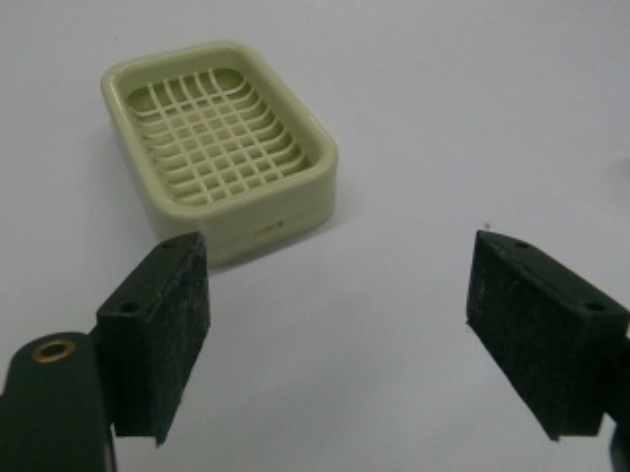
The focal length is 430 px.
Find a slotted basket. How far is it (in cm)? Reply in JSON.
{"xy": [229, 150], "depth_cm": 21.5}
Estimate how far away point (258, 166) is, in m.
0.206
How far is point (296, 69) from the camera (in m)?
0.284
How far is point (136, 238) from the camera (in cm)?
19.4
